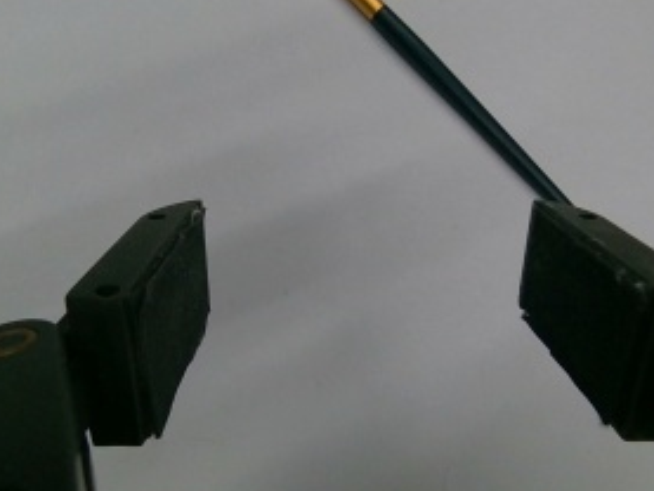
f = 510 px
### How distant is the spot at pixel [459, 182] from the spot at pixel [237, 369] (cm)?
9.8 cm

### need distance the spot at pixel [532, 182] to the spot at pixel [553, 109]
Answer in cm.
About 3.1 cm, straight-line.

### From the camera's point of view, is the spot at pixel [327, 277] more than 10 cm away?
Yes

